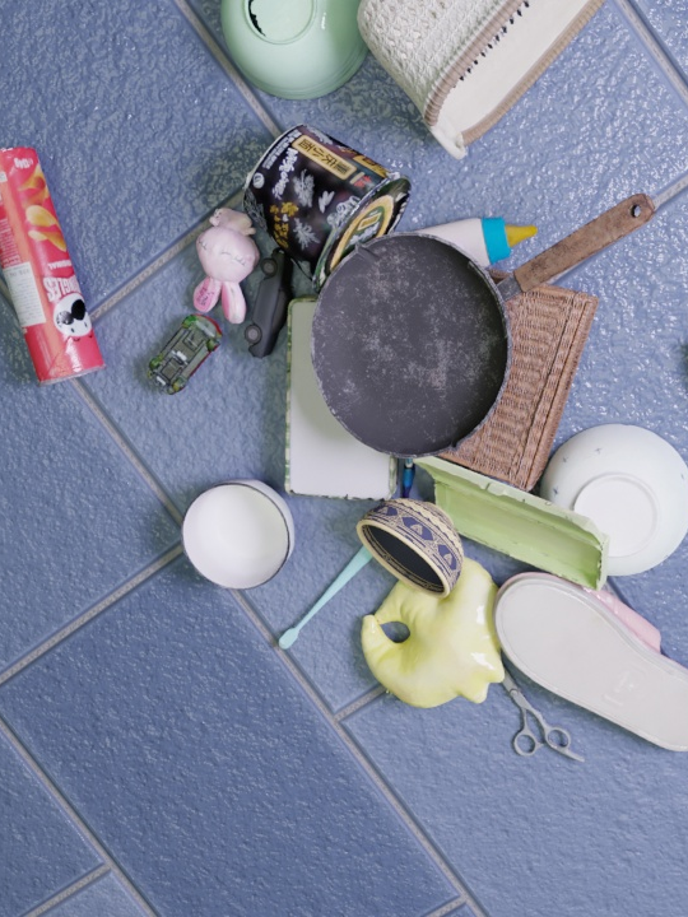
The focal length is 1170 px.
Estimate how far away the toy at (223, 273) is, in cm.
116.6
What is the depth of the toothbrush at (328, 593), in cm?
123.7
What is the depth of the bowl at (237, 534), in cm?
121.2
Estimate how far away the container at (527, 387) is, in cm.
110.9
